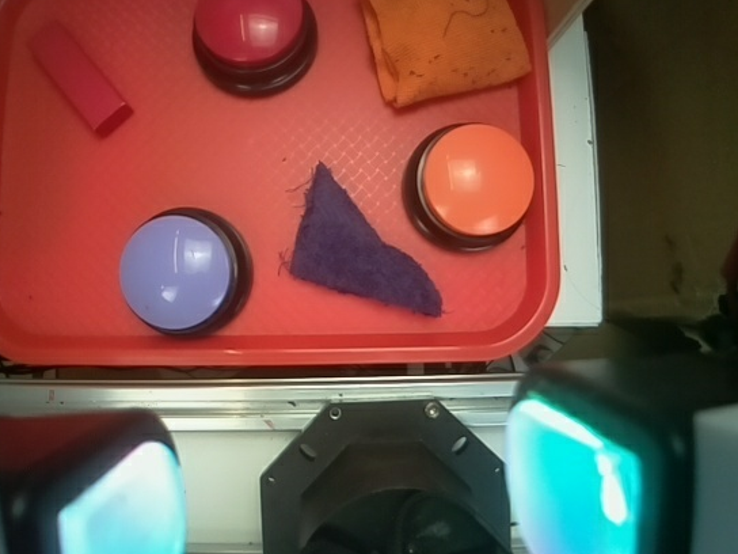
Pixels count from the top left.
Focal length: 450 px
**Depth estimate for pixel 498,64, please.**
11.8 in

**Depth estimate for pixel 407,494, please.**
8.0 in

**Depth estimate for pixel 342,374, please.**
11.7 in

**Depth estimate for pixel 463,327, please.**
12.0 in

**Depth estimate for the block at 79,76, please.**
11.2 in

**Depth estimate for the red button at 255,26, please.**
10.6 in

